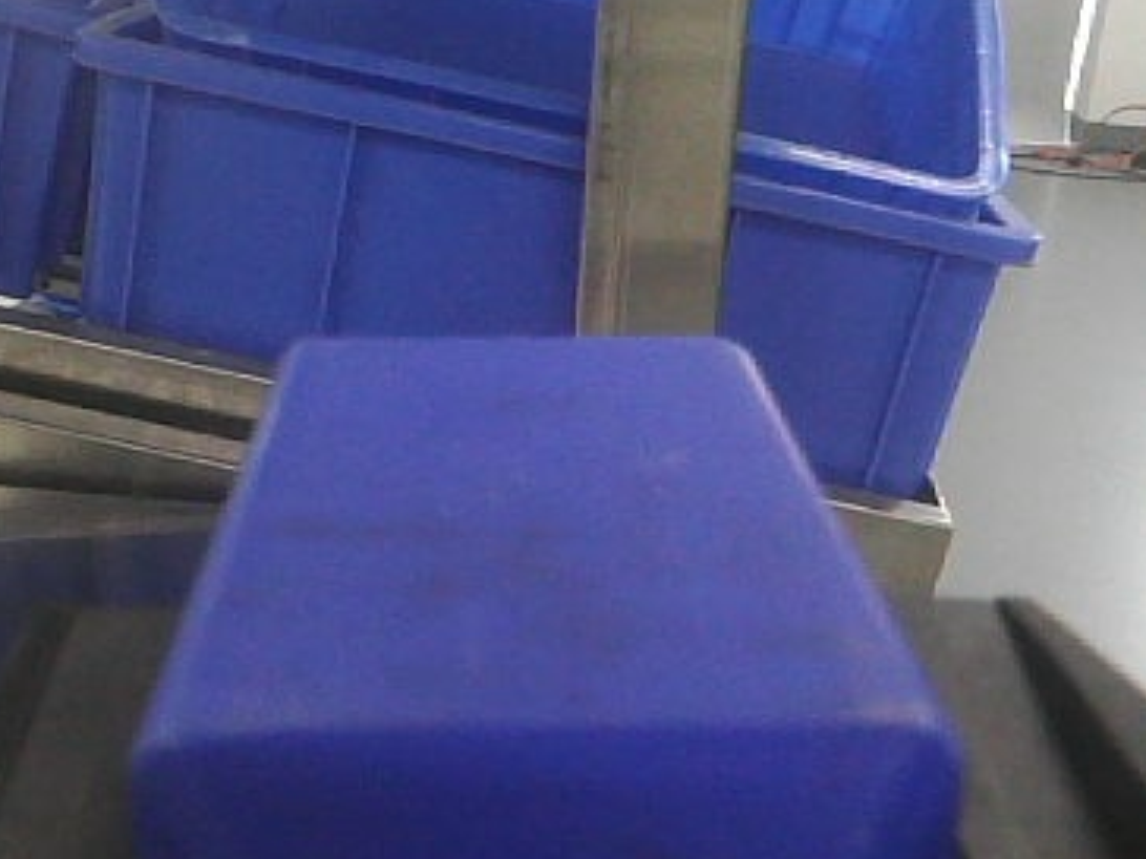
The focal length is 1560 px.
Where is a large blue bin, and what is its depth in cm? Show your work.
Position in the image: (552, 763)
Edges: (149, 715), (942, 715)
Size in the image = 942 - 149 = 793 px
Physical size: about 3.7 cm
Depth = focal length * physical size / size in the image = 1560 * 3.7 / 793 = 7.3 cm
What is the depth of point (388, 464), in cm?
9.6
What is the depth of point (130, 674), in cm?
9.5
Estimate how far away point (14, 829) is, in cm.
8.3
